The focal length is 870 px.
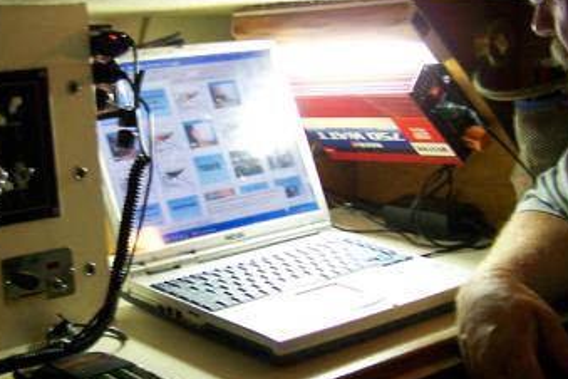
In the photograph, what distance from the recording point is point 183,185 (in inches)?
50.7

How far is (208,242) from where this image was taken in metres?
1.28

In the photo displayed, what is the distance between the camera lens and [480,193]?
152 centimetres

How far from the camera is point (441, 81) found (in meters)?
1.37

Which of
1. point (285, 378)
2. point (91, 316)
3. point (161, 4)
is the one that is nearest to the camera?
point (285, 378)

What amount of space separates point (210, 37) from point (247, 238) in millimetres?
522

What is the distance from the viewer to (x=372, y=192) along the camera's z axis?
1.71 m

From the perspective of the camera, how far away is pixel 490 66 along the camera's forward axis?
1.36 metres

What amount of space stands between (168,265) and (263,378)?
357 mm

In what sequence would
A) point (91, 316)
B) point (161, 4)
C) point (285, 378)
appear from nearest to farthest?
point (285, 378)
point (91, 316)
point (161, 4)

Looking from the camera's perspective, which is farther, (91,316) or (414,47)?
(414,47)

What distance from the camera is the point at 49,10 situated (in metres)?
1.00

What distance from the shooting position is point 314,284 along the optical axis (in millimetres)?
1107

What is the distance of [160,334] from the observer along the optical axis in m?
1.06

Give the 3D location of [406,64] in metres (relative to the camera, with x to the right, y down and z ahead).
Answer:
(0.19, -0.20, 1.40)

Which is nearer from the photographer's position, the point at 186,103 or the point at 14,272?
the point at 14,272

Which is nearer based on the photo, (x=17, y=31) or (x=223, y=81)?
(x=17, y=31)

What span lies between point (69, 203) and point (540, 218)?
648mm

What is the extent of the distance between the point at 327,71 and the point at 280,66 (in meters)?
0.09

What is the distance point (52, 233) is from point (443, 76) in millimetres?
666

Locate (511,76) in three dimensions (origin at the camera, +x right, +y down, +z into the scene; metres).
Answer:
(0.36, -0.18, 1.42)

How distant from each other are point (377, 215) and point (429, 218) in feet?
0.52

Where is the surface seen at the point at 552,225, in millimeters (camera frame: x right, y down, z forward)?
(365, 50, 1220)
